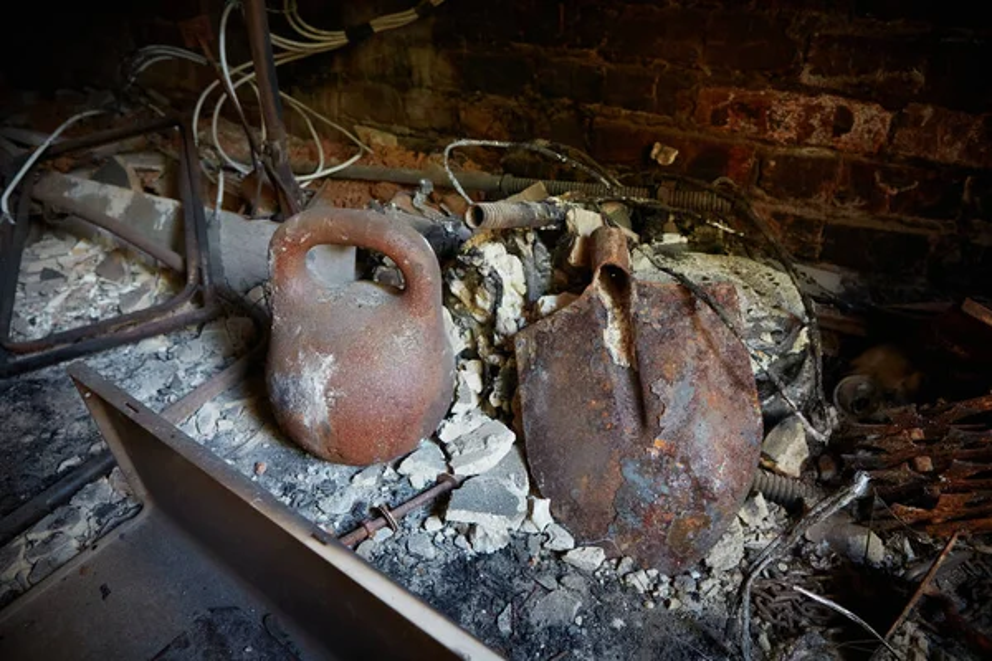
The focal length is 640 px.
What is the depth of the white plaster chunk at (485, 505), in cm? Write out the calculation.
Edges: (449, 496), (526, 506)
True size ≈ 6.9 cm
Size in the image = √((526 − 449)² + (506 − 496)²) = 78 px
Depth = focal length × true size ÷ size in the image = 640 × 6.9 ÷ 78 = 56.6 cm
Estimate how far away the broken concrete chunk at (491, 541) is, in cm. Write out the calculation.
Edges: (468, 538), (510, 538)
True size ≈ 3.8 cm
Size in the image = 510 − 468 = 42 px
Depth = focal length × true size ÷ size in the image = 640 × 3.8 ÷ 42 = 57.9 cm
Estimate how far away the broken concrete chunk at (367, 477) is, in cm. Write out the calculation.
Edges: (351, 481), (382, 474)
True size ≈ 3.1 cm
Size in the image = √((382 − 351)² + (481 − 474)²) = 32 px
Depth = focal length × true size ÷ size in the image = 640 × 3.1 ÷ 32 = 62.0 cm
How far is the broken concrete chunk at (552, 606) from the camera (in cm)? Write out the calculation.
Edges: (531, 608), (580, 608)
True size ≈ 4.0 cm
Size in the image = 580 − 531 = 49 px
Depth = focal length × true size ÷ size in the image = 640 × 4.0 ÷ 49 = 52.2 cm
